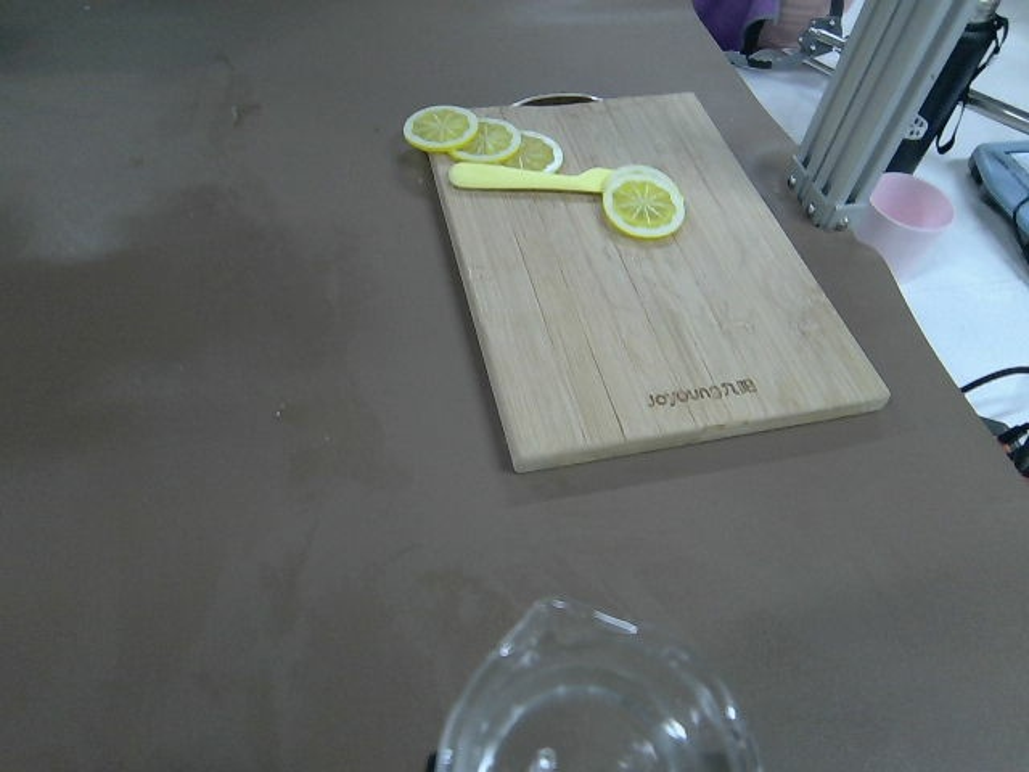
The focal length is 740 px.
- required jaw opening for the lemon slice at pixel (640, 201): 6 cm
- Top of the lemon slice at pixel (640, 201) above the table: 3 cm
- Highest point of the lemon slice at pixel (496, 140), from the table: 3 cm
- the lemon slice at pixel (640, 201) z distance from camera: 53 cm
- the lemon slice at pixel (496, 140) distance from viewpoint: 57 cm
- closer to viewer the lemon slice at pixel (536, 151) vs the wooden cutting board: the wooden cutting board
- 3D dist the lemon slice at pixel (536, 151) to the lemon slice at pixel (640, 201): 9 cm
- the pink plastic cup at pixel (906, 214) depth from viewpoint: 67 cm
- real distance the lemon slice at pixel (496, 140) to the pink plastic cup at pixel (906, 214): 38 cm
